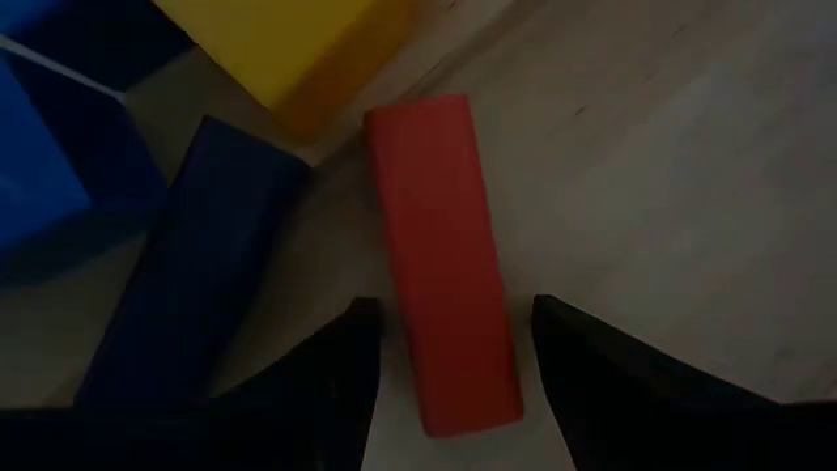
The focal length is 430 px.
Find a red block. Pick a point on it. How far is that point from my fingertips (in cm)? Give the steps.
Where the fingertips would meet: pixel (460, 313), depth ≈ 11.0 cm
Red block: pixel (420, 132), depth ≈ 9.4 cm
Forward = object depth - fingertip depth = 9.4 - 11.0 = -1.6 cm
Right of the fingertips ≈ -1.0 cm
Down from the fingertips ≈ -4.3 cm
Distance = √(forward² + right² + down²) = √((-1.6)² + (-1.0)² + (-4.3)²) = 4.7 cm
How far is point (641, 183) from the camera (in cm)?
11.3
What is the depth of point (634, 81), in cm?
11.1
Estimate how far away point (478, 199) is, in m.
0.096
